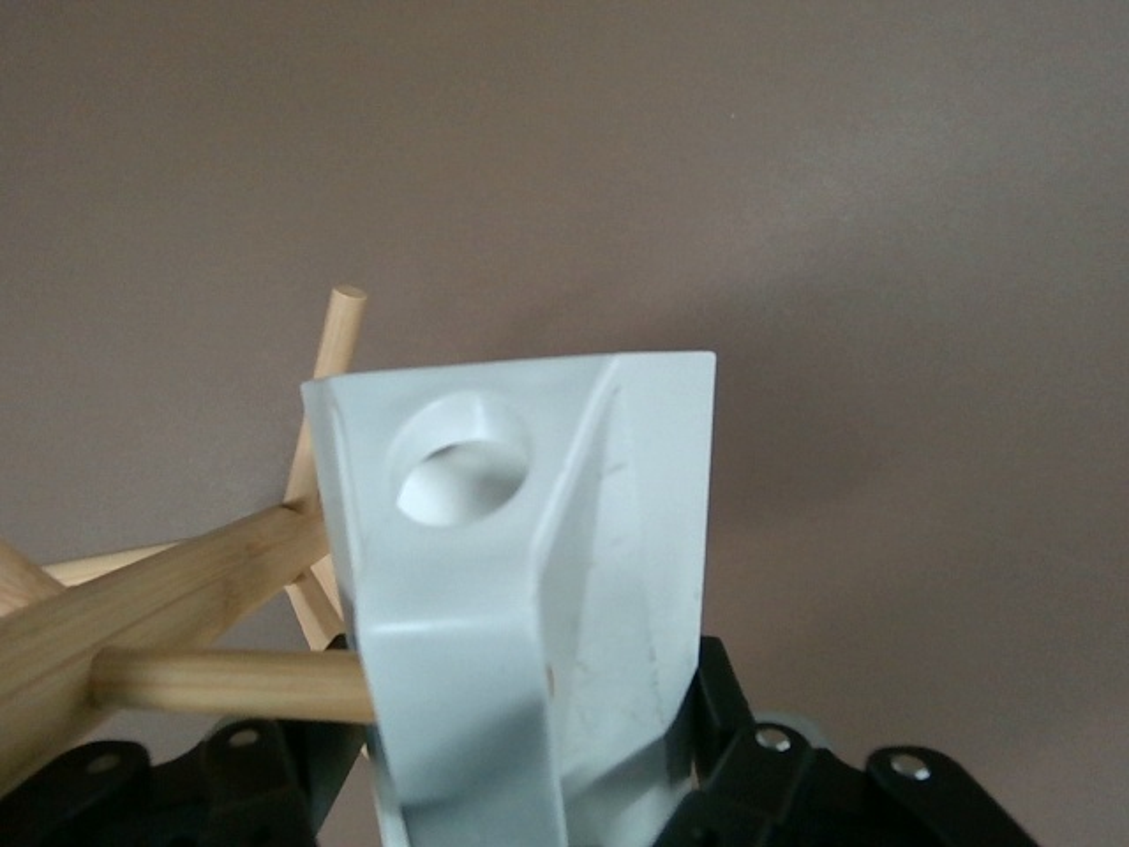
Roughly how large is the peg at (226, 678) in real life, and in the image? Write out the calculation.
Physical size ≈ 4.5 cm
Edge pixels: (94, 670), (367, 688)
Size in the image = sqrt((367 - 94)^2 + (688 - 670)^2) = 274 px
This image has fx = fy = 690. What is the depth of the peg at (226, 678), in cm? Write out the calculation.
Distance = focal length * physical size / size in the image = 690 * 4.5 / 274 = 11.3 cm
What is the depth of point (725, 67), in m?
0.371
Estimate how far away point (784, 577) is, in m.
0.385
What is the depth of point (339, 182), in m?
0.360
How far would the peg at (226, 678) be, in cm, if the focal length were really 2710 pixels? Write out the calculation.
Distance = focal length * physical size / size in the image = 2710 * 4.5 / 274 = 44.5 cm
